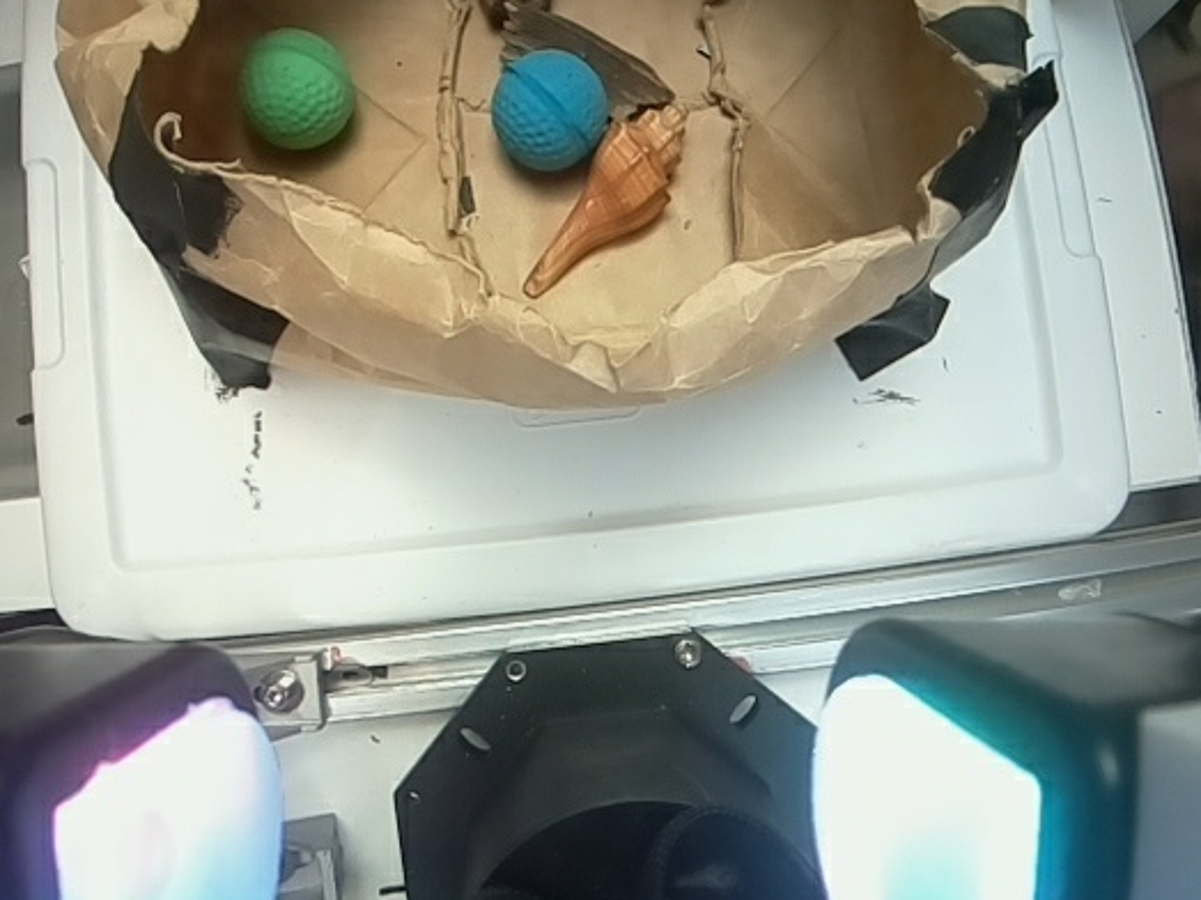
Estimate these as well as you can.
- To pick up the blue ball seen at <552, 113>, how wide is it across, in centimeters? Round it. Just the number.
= 4
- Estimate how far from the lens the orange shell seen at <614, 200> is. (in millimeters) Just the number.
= 269
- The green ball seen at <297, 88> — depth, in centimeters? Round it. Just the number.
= 25
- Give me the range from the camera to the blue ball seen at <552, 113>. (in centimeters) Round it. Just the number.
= 25
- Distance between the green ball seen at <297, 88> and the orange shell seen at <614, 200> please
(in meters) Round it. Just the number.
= 0.12
